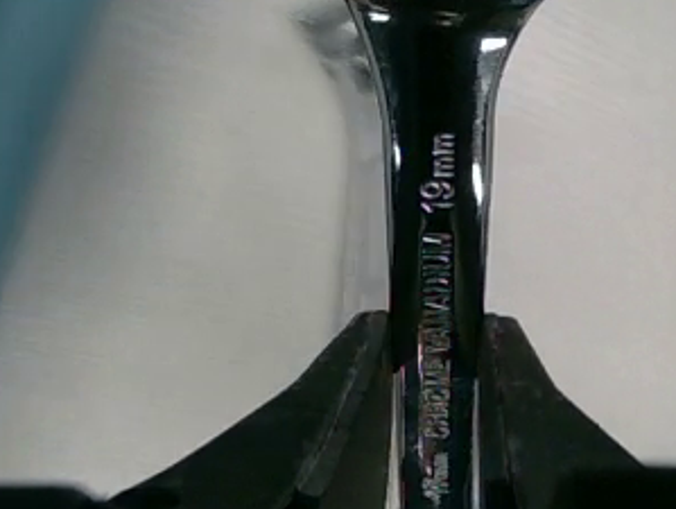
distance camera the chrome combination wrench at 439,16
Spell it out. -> eleven centimetres
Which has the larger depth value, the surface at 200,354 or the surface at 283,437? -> the surface at 200,354
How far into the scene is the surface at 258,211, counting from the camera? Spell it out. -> thirty-one centimetres
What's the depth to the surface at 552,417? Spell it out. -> nine centimetres
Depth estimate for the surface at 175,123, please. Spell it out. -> twenty-nine centimetres
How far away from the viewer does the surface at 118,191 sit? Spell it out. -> thirty centimetres
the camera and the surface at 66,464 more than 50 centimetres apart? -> nope
